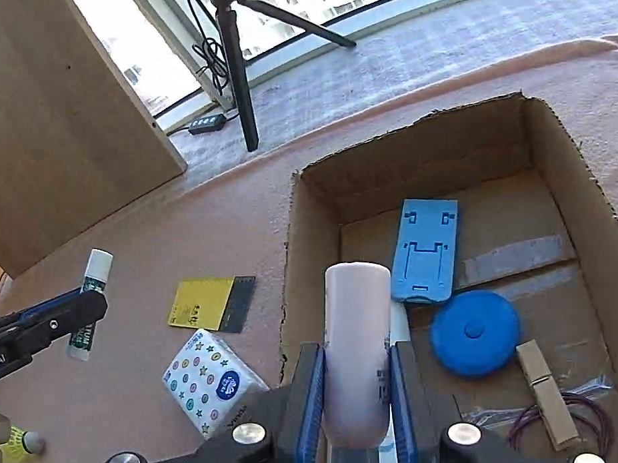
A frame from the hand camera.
[INFO] the blue holder at (421,275) width across: 4 cm.
[INFO] the blue holder at (421,275) depth from viewpoint: 24 cm.
